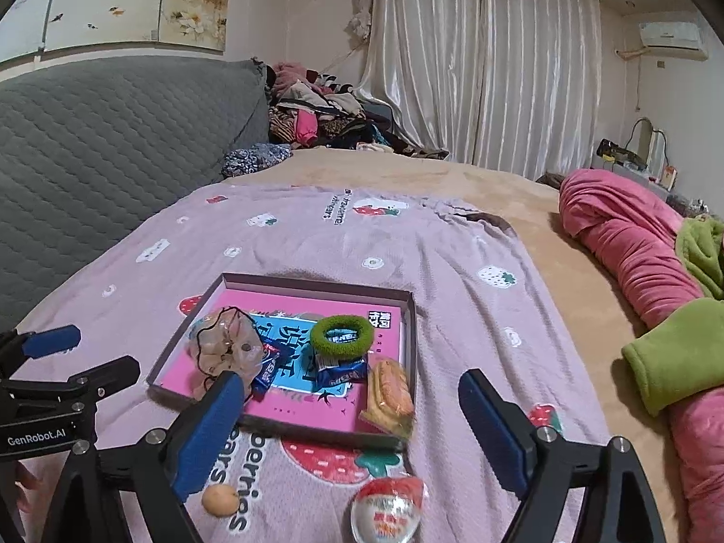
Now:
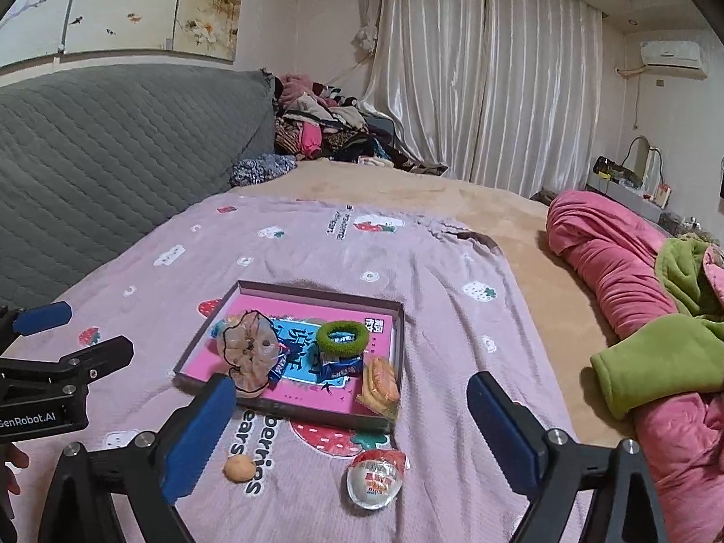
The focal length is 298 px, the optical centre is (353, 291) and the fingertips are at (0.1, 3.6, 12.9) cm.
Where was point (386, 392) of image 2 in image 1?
[397, 405]
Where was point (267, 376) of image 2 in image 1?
[251, 387]
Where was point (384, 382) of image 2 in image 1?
[394, 391]
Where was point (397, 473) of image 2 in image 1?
[413, 508]
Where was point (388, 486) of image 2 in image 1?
[402, 527]
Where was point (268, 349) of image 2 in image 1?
[251, 353]
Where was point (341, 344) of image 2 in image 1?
[340, 344]
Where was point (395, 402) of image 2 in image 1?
[409, 416]
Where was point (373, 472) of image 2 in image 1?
[383, 512]
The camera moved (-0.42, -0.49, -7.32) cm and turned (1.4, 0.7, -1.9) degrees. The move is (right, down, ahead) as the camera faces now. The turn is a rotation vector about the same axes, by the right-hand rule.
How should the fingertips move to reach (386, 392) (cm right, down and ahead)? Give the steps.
Same point in image 1: (397, 405)
Lens distortion: small
Without the rotation = (397, 405) rotated by (-1.4, -0.7, 1.9) degrees = (390, 415)
Shift in y = 415 - 392 = 23 px
Pixels from centre = 415 - 291 = 124 px
Depth = (focal length * move down - pixels from centre * move ahead) / shift = (298 * (-0.49) - 124 * (-7.32)) / 23 = (-146.02 - (-907.68)) / 23 = 761.66 / 23 = 33.1 cm
Right of the camera: about 3.9 cm
Down from the camera: about 11.8 cm
Offset = (right, down, depth) - fingertips = (3.9, 11.8, 33.1) - (0.1, 3.6, 12.9) = (3.8, 8.2, 20.2) cm
If I closed now, would that point be between the fingertips? no
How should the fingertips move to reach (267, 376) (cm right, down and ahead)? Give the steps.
Same point in image 1: (251, 387)
Lens distortion: too large to triangulate
Depth: about 33.9 cm
Right of the camera: about -10.3 cm
Down from the camera: about 10.3 cm
Offset = (right, down, depth) - fingertips = (-10.3, 10.3, 33.9) - (0.1, 3.6, 12.9) = (-10.4, 6.7, 21.0) cm
If I closed now, would that point be between the fingertips? no
